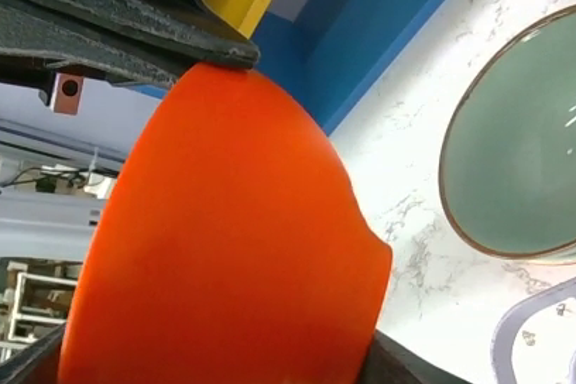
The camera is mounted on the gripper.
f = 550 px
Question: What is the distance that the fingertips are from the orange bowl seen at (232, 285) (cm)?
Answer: around 4.9 cm

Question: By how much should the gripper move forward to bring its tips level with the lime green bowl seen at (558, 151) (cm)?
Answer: around 14.4 cm

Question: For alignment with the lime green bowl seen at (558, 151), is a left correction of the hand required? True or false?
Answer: false

